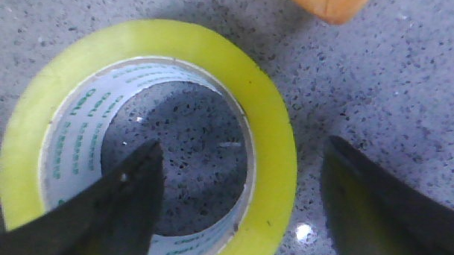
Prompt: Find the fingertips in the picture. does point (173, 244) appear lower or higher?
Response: lower

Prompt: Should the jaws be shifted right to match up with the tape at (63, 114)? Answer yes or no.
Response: no

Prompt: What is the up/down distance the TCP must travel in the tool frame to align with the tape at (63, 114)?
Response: up: 0.7 centimeters

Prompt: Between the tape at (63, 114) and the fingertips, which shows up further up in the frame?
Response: the tape at (63, 114)

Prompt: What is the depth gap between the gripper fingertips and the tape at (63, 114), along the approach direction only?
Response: 3.4 centimeters

